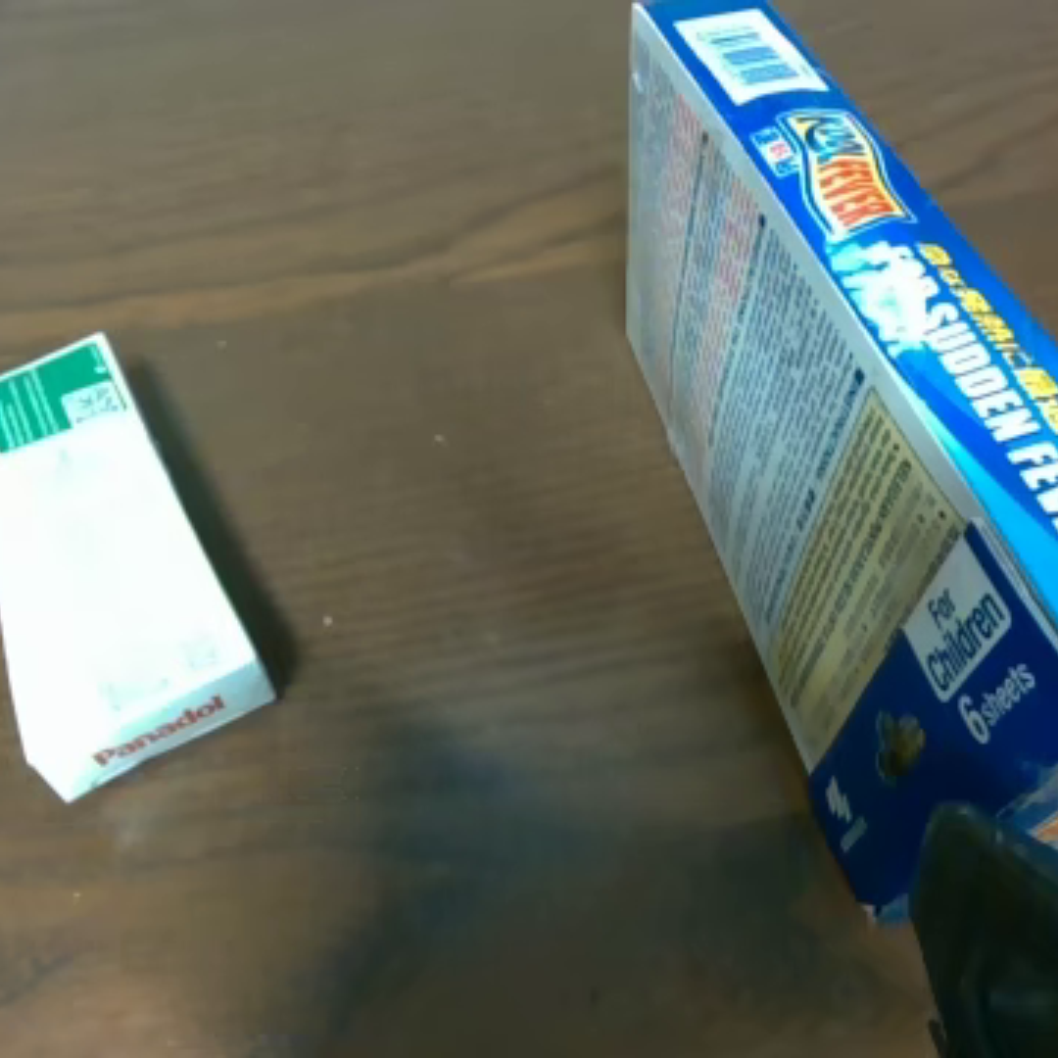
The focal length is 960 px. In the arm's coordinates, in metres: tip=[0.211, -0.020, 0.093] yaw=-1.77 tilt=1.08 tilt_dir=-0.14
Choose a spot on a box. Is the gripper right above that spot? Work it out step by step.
Box: pixel (1021, 633)
Going straight down, the gripper lands at: (500, 1046)
Offset right in the image ≈ 0.068 m
Offset up in the image ≈ 0.028 m
Image right, in the arm's axes = (cos(yaw), sin(yaw)) = (cos(-1.77), sin(-1.77)) = (-0.198, -0.980)
Image up, in the arm's axes = (-sin(yaw), cos(yaw)) = (0.980, -0.198)
Move = offset right × image right + offset up × image up = 0.068 × (-0.198, -0.980) + 0.028 × (0.980, -0.198) = (0.014, -0.072) m
Goal = tip + move = (0.211, -0.020) + (0.014, -0.072) = (0.225, -0.092) m
Length of the move = √(0.014² + (-0.072)²) = 0.073 m
Lined up (within 0.02 m)? 0.073 ≥ 0.02, so no
